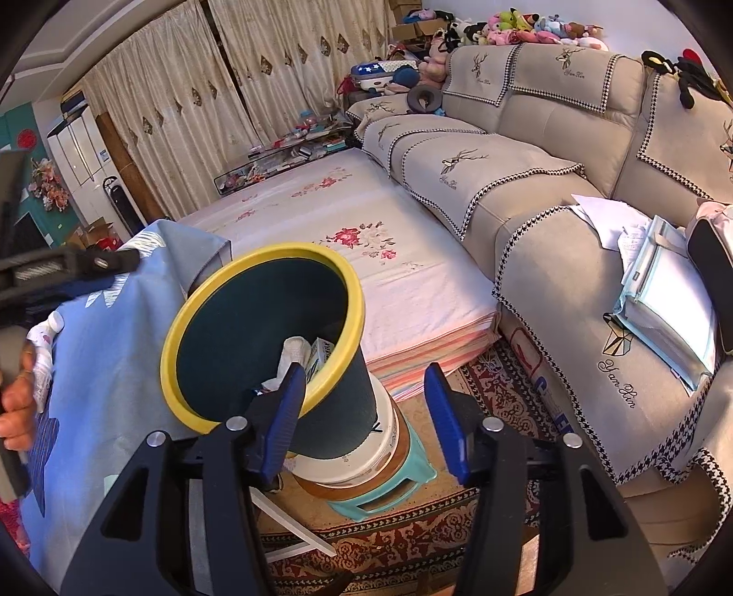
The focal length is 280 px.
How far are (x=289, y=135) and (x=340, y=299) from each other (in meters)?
2.551

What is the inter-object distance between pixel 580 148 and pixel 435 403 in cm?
118.7

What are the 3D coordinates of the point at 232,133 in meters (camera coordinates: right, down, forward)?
(-1.313, -1.652, 2.223)

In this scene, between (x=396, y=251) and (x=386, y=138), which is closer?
(x=396, y=251)

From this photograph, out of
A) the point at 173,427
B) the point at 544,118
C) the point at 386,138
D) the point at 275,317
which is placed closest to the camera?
the point at 173,427

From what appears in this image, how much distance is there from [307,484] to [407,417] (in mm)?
471

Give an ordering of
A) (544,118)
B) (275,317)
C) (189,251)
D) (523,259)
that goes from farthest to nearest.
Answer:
(544,118) > (523,259) > (189,251) > (275,317)

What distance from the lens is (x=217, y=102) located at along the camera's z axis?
75.84 inches

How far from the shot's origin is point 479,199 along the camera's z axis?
2.426 ft

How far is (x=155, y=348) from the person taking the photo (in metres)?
0.255

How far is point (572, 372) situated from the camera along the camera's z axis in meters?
0.453

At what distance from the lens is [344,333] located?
0.222 metres

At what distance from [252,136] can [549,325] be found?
2888 millimetres

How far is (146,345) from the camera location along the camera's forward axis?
24.4 centimetres

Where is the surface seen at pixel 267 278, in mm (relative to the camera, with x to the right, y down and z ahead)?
(-126, -28, 354)

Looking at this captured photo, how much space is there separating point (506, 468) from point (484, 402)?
86.2 centimetres

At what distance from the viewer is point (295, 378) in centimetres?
10.1

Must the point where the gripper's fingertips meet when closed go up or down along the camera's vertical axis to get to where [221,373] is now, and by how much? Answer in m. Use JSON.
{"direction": "down", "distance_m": 0.064}

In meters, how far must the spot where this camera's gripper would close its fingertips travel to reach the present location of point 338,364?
0.080

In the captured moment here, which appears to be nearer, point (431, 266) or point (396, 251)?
point (431, 266)

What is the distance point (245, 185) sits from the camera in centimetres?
222.4

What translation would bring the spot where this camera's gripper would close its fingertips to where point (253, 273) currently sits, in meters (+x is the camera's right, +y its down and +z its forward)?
(-0.145, -0.072, 0.218)

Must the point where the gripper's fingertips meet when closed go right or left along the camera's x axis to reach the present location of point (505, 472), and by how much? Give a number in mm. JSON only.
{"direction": "right", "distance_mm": 34}

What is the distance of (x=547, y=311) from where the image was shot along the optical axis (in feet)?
1.708

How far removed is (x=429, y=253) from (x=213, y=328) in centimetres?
82.8

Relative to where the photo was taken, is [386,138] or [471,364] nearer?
[471,364]

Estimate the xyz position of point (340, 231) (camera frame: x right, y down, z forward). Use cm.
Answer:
(-10.9, -31.3, 126.0)
